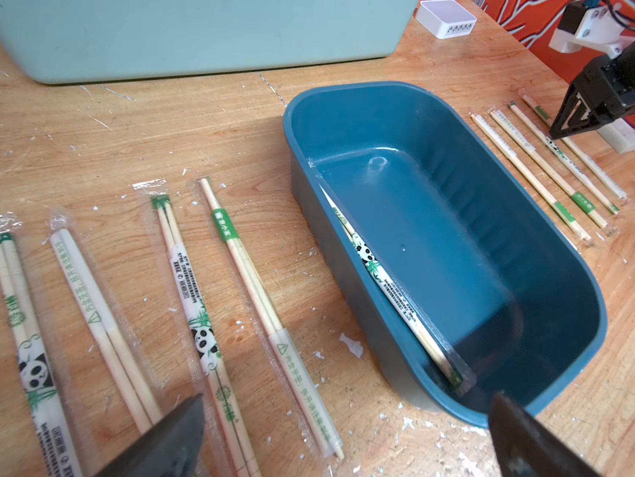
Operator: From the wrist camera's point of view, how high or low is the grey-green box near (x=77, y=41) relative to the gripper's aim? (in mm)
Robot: 121 mm up.
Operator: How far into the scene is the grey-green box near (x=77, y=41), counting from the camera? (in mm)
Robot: Approximately 219 mm.
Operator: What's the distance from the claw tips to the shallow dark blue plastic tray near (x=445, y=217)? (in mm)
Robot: Approximately 223 mm.
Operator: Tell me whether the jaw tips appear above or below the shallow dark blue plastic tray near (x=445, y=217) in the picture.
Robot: Below.
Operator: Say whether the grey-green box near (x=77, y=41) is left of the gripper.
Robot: Yes.
